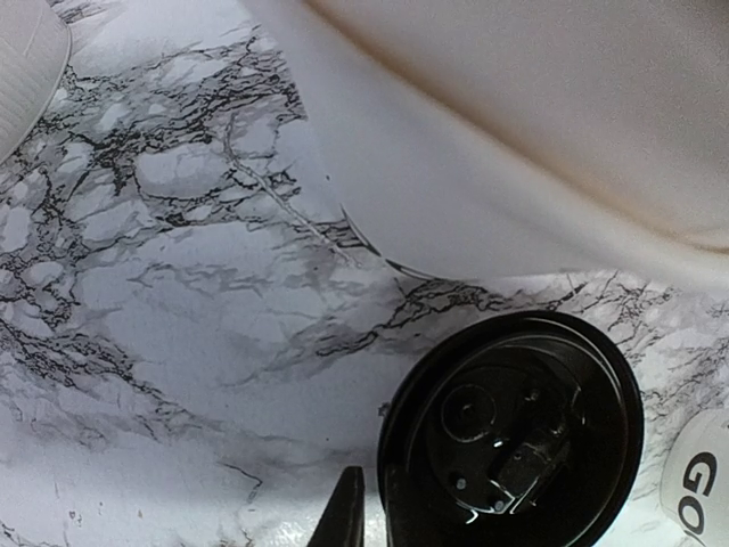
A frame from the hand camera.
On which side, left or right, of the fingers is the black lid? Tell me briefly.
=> Right, as far as I can tell.
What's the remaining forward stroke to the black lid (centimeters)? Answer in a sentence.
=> I'd say 1.9 cm.
